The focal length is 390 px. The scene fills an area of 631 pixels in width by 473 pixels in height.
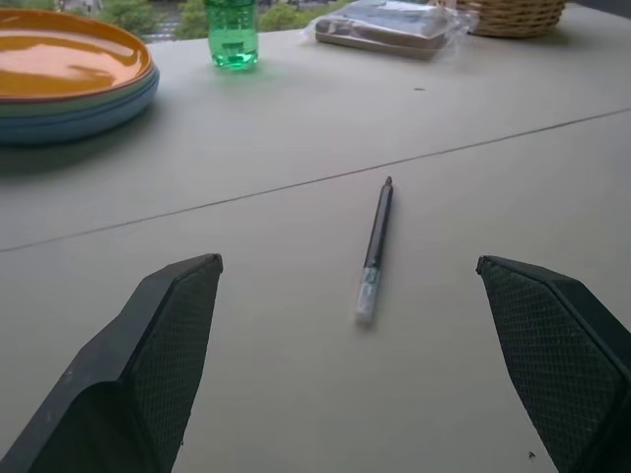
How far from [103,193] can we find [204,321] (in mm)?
222

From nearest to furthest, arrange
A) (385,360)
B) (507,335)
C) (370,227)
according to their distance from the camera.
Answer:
(507,335) → (385,360) → (370,227)

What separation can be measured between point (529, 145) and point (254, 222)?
251 millimetres

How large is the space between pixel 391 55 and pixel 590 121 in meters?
0.259

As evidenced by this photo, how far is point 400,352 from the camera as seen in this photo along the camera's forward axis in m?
0.183

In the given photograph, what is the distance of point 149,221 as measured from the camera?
24.9 cm

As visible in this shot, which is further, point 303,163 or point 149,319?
point 303,163

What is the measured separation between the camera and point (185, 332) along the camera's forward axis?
0.077m

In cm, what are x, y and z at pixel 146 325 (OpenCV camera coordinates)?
(-2.8, 1.5, 6.4)

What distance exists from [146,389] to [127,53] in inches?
16.69

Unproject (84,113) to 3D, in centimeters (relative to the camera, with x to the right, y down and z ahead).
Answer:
(-18.0, -9.7, 29.9)

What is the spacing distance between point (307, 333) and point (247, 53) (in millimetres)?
394

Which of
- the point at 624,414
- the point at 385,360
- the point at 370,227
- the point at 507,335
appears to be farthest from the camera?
the point at 370,227

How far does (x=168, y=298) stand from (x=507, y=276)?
0.073m

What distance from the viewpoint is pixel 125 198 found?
265mm

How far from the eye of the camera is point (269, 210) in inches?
10.18

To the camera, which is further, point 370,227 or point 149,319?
point 370,227

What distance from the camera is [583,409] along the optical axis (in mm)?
64

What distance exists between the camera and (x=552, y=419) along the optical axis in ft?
0.232

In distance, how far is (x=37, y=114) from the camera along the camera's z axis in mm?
282

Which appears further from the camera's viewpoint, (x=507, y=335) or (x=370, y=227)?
(x=370, y=227)

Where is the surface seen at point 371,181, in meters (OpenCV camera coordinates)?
(0.041, -0.042, 0.285)

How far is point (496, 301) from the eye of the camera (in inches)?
3.72
